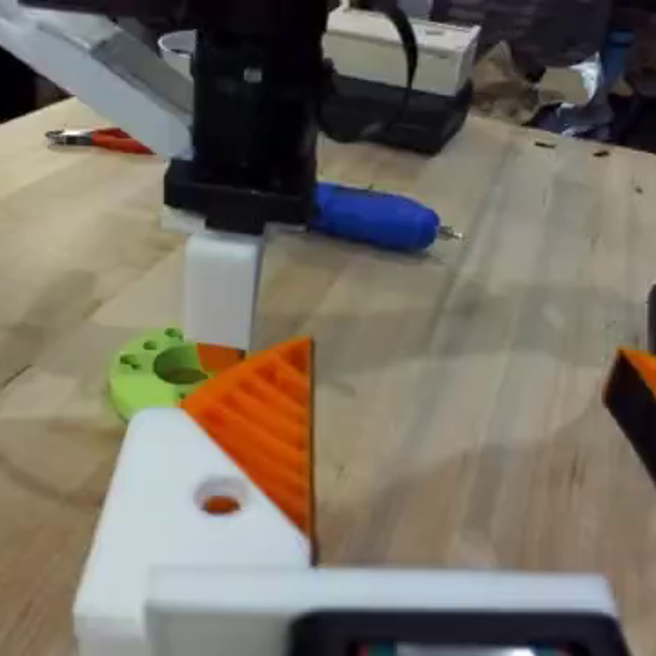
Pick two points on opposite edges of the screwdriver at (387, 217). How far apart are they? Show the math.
True size ≈ 4.4 cm
Opposite edges: (381, 246), (393, 196)
Size in the image = sqrt((393 - 381)^2 + (246 - 196)^2) = 51 px
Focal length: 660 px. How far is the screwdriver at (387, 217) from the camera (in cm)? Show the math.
Distance from the camera = focal length * true size / size in the image = 660 * 4.4 / 51 = 56.9 cm
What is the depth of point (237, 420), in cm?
15.6
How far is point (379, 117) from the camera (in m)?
0.79
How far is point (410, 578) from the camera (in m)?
0.10
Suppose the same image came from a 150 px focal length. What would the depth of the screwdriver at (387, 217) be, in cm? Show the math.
Distance from the camera = focal length * true size / size in the image = 150 * 4.4 / 51 = 12.9 cm
